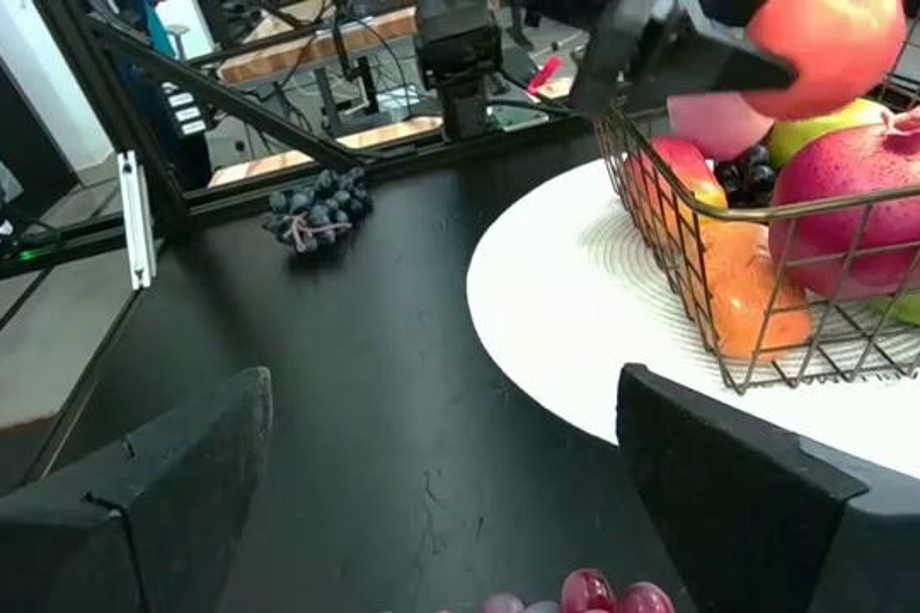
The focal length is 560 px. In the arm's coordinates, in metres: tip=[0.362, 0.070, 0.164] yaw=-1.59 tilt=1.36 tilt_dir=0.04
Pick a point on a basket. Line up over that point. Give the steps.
Basket: at (861, 348)
Spot straight below the gripper: below the picture
Error right in the picture ≈ 0.197 m
Error up in the picture ≈ 0.145 m
Picture right, in the arm's axes = (cos(yaw), sin(yaw)) = (cos(-1.59), sin(-1.59)) = (-0.019, -1.000)
Picture up, in the arm's axes = (-sin(yaw), cos(yaw)) = (1.000, -0.019)
Move = error right × picture right + error up × picture up = 0.197 × (-0.019, -1.000) + 0.145 × (1.000, -0.019) = (0.141, -0.200) m
Target = tip + move = (0.362, 0.070) + (0.141, -0.200) = (0.503, -0.130) m
Distance to move = √(0.141² + (-0.200)²) = 0.245 m
Lined up before moving (within 0.02 m)? 0.245 ≥ 0.02, so no
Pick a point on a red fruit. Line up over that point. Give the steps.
Red fruit: at (839, 36)
Spot straight below the gripper: below the picture
Error right in the picture ≈ 0.204 m
Error up in the picture ≈ 0.211 m
Picture right, in the arm's axes = (cos(yaw), sin(yaw)) = (cos(-1.59), sin(-1.59)) = (-0.019, -1.000)
Picture up, in the arm's axes = (-sin(yaw), cos(yaw)) = (1.000, -0.019)
Move = error right × picture right + error up × picture up = 0.204 × (-0.019, -1.000) + 0.211 × (1.000, -0.019) = (0.207, -0.208) m
Target = tip + move = (0.362, 0.070) + (0.207, -0.208) = (0.569, -0.138) m
Distance to move = √(0.207² + (-0.208)²) = 0.293 m
Lined up before moving (within 0.02 m)? 0.293 ≥ 0.02, so no
